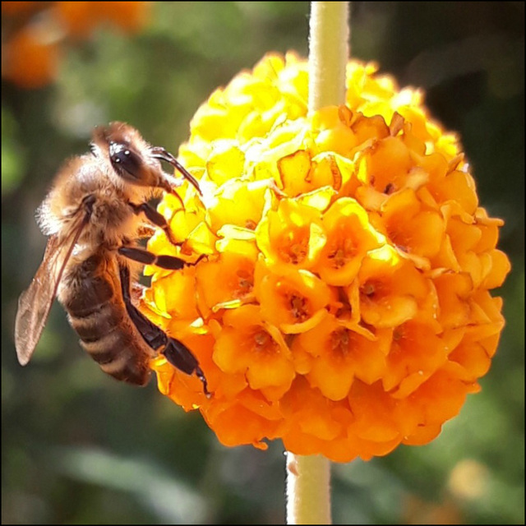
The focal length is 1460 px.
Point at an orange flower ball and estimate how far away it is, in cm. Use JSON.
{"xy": [327, 267], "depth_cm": 7.0}
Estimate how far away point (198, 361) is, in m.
0.074
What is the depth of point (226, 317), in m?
0.071
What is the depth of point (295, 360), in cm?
7.0
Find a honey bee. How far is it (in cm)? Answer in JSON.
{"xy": [103, 255], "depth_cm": 7.9}
